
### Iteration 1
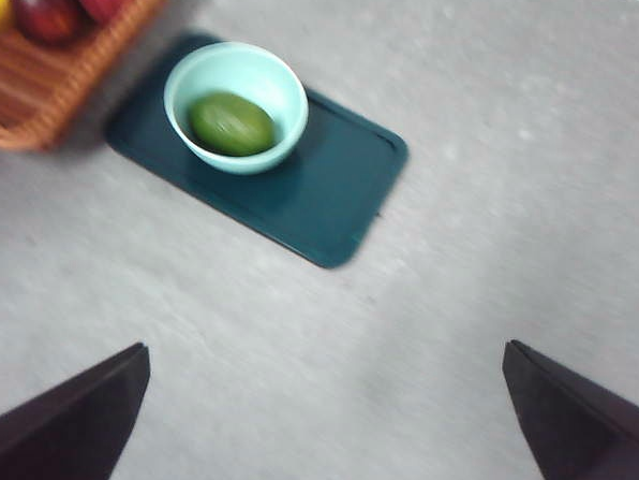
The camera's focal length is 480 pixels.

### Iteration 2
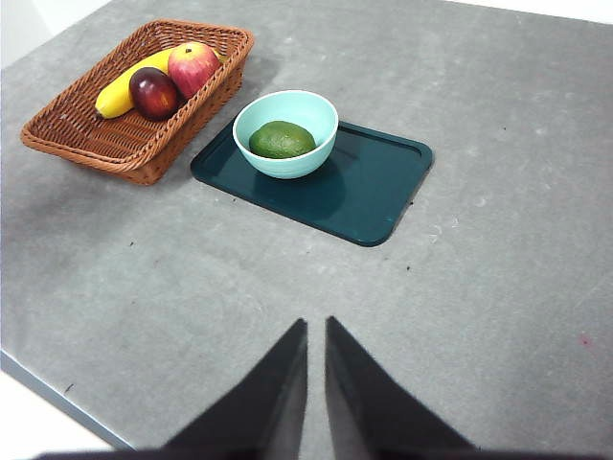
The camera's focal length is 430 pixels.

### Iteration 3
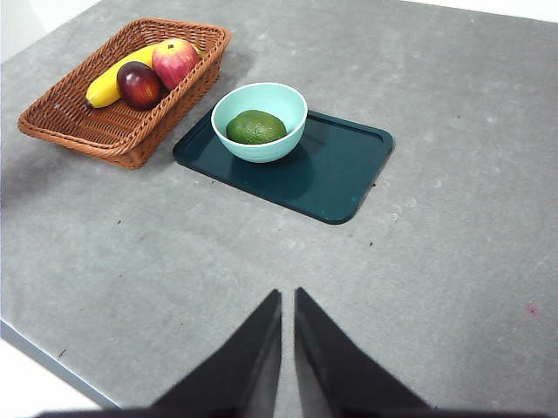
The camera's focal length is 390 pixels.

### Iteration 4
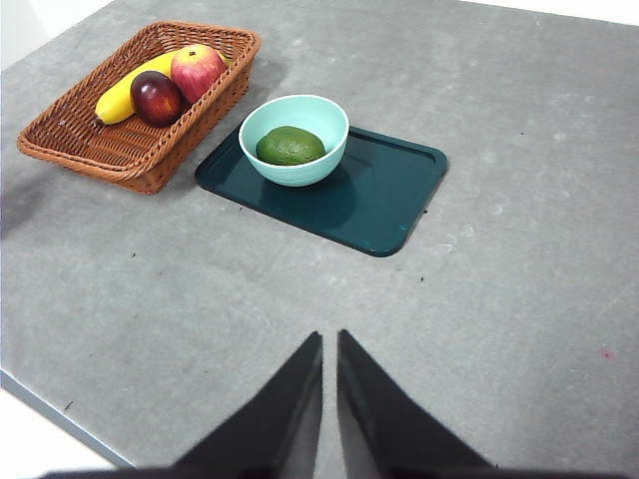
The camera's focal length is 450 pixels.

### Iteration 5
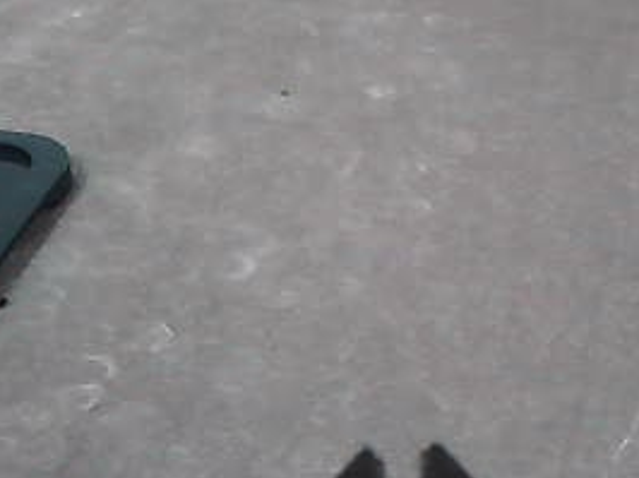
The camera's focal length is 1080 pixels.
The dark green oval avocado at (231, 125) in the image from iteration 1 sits 42.6 centimeters from the camera.
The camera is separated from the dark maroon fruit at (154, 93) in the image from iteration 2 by 55.9 centimeters.
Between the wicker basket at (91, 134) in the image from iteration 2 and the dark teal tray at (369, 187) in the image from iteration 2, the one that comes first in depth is the dark teal tray.
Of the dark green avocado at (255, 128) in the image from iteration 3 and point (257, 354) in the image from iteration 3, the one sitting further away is the dark green avocado at (255, 128) in the image from iteration 3.
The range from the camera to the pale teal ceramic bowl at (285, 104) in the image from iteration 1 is 45.8 centimeters.
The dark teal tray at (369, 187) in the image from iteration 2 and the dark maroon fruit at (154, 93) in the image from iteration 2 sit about 30.4 centimeters from each other.
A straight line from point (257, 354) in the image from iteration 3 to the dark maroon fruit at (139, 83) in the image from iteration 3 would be 55.6 centimeters long.
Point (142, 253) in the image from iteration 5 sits 36.0 centimeters from the camera.
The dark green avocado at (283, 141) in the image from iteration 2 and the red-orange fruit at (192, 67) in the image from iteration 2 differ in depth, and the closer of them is the dark green avocado.
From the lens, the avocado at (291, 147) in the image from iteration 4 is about 48.1 centimeters away.
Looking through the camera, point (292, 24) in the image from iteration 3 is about 73.0 centimeters away.
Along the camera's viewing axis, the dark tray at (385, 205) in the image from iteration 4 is 48.5 centimeters out.
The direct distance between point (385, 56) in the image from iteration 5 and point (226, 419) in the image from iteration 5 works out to 24.4 centimeters.
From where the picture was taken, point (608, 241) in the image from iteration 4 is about 43.4 centimeters away.
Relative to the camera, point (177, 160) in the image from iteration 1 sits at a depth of 46.5 centimeters.
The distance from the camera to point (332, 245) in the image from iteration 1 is 44.9 centimeters.
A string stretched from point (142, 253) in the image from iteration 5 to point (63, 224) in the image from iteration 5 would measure 3.3 centimeters.
